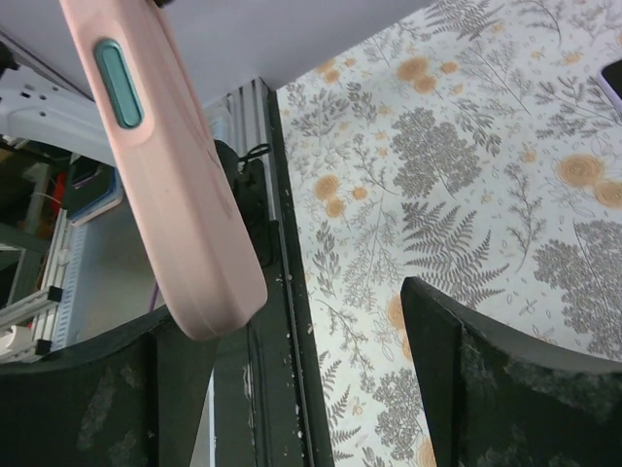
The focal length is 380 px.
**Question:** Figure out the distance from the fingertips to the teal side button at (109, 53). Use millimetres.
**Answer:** I estimate 102 millimetres.

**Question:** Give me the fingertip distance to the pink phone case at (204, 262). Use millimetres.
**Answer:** 86 millimetres, roughly.

